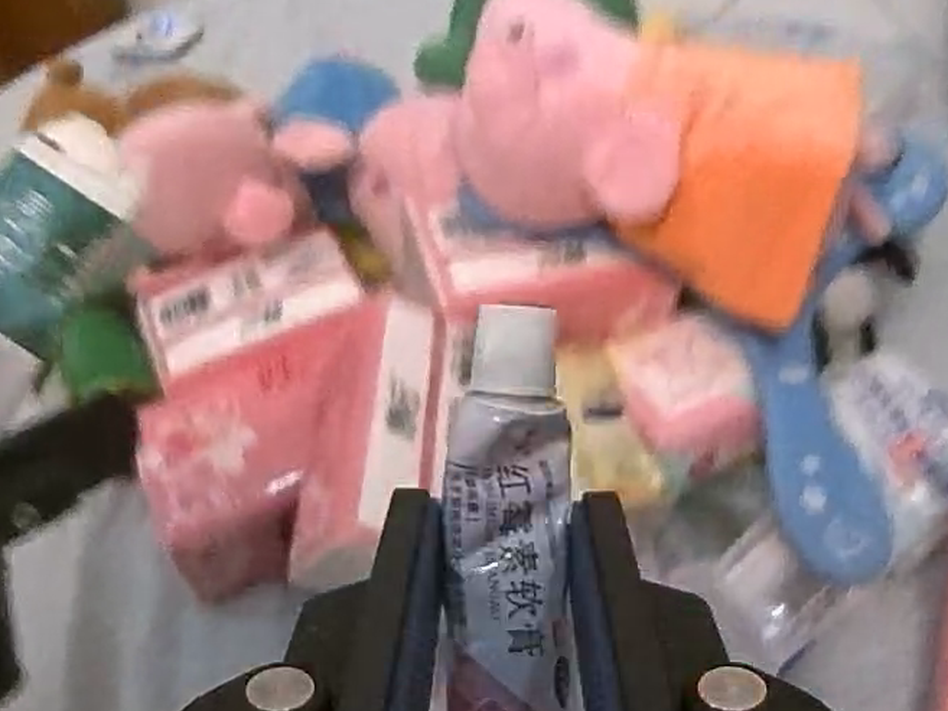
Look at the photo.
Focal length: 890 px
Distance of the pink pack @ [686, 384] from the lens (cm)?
38
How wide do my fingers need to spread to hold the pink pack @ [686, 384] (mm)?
57
